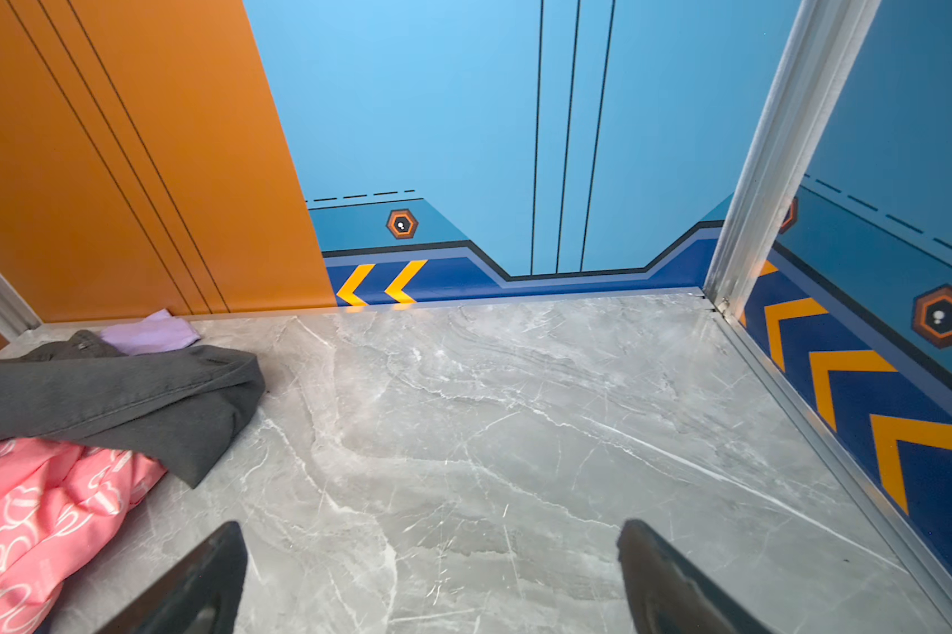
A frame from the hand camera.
Q1. If the gripper's fingertips can travel only 50 cm, is the coral-pink printed garment at 17,508 out of reach? Write 1 for yes and 0 for no.
A1. 0

Q2. Relative to the coral-pink printed garment at 17,508, how far left/right, up/down and forward/back is the dark charcoal-grey garment at 166,406, using the camera's directions? I need it in cm. Roughly is fine. Count right and up and forward as positive.
A2. [7, 6, 7]

